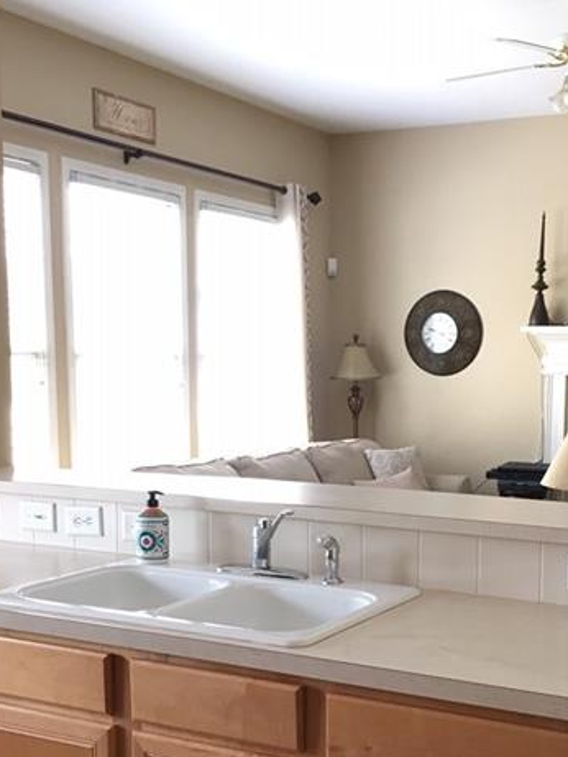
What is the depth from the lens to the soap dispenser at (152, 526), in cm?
278.5
